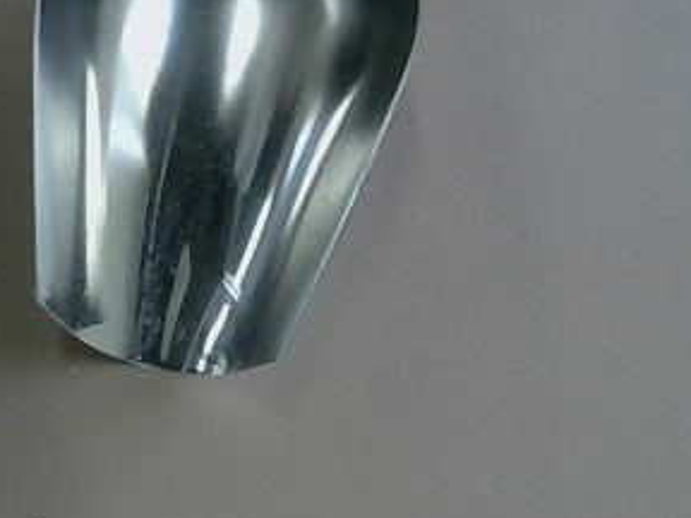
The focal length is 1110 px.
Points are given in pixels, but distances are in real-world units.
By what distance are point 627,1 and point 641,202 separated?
58mm

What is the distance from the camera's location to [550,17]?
32.9cm

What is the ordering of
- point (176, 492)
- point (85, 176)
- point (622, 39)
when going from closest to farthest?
point (85, 176) < point (176, 492) < point (622, 39)

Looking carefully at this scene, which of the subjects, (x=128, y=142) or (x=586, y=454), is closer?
(x=128, y=142)

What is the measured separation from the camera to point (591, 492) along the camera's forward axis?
1.060 feet

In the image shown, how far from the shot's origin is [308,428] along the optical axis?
0.316 m

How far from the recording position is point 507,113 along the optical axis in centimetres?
32.7

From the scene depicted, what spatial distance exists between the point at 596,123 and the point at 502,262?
48mm

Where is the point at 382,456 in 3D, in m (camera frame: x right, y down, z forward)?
(0.010, 0.056, 0.318)

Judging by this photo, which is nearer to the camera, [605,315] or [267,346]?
[267,346]

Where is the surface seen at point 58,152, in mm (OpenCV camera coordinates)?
(-74, -28, 281)

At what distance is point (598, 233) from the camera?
1.075 ft

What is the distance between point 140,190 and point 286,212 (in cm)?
3.9

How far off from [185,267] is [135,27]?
0.210 feet

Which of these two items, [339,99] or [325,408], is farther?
[325,408]

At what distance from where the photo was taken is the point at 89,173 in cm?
28.4

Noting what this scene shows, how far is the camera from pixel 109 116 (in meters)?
0.285

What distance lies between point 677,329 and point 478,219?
0.065 meters

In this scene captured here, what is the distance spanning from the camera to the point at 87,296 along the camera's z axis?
29.0cm

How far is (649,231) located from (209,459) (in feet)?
0.464

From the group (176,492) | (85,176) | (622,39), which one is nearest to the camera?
(85,176)

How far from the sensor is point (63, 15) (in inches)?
10.91

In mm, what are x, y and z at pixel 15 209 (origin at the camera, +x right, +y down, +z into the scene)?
(-94, -14, 310)
